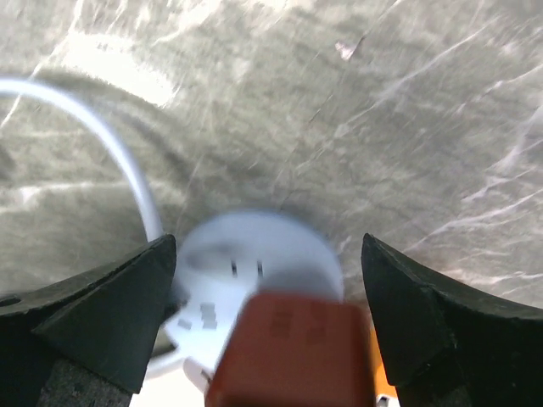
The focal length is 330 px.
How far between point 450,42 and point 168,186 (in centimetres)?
14.7

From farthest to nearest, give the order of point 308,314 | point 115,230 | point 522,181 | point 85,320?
point 115,230 → point 522,181 → point 308,314 → point 85,320

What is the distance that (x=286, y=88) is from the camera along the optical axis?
150 millimetres

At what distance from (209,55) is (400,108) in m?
0.088

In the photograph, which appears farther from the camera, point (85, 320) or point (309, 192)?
point (309, 192)

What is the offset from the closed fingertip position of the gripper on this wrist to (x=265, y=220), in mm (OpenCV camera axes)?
(-1, -9, 23)

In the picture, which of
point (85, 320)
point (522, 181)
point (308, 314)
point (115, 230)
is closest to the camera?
point (85, 320)

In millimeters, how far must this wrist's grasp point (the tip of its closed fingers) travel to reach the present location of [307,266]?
30

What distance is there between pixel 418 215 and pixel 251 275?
0.091m

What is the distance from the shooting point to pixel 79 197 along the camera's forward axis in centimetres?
18.5

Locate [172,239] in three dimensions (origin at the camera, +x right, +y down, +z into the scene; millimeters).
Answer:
(-47, 17, 148)

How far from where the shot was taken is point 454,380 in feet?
0.229

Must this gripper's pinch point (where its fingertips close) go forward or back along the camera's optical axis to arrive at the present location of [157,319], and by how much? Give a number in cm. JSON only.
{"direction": "back", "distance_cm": 2.0}

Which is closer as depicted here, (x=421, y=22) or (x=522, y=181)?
(x=421, y=22)

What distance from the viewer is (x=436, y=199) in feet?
0.552

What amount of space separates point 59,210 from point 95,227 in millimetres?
22

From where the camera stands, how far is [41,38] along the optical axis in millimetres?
148

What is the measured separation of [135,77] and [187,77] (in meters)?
0.025

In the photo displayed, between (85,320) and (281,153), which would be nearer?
(85,320)

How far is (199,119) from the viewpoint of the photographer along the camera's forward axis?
6.28 inches

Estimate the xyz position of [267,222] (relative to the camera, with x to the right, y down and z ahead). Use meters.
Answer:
(-0.005, 0.011, 0.171)

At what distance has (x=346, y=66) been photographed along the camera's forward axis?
144 millimetres

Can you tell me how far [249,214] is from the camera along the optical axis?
6.95 inches

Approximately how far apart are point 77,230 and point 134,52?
0.110 meters

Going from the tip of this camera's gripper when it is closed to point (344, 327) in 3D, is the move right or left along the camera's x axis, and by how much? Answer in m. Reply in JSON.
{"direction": "right", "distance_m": 0.031}

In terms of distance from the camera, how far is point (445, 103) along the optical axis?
0.483 ft

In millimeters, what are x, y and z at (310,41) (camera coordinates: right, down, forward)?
(14, -68, 141)
